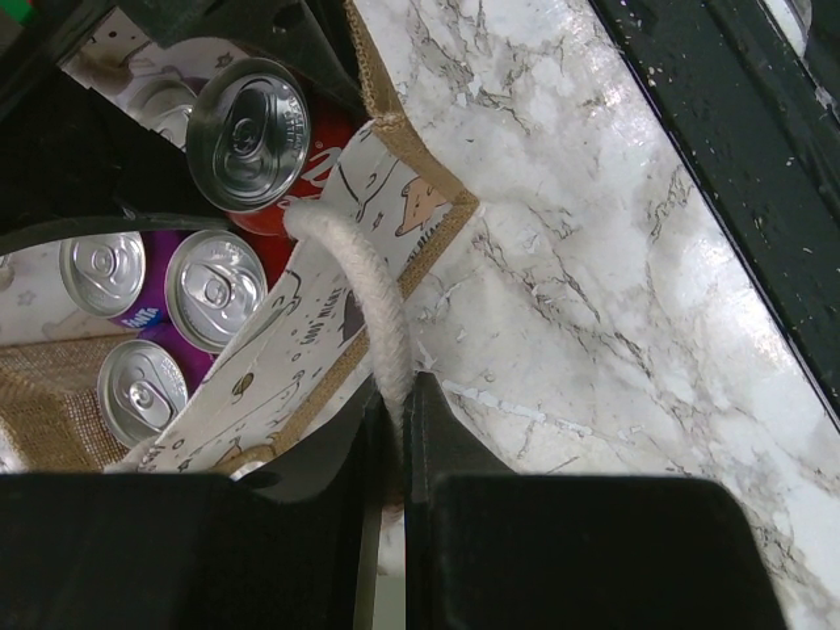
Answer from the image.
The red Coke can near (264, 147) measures 56 mm across.
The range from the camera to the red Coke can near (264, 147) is 177 mm.
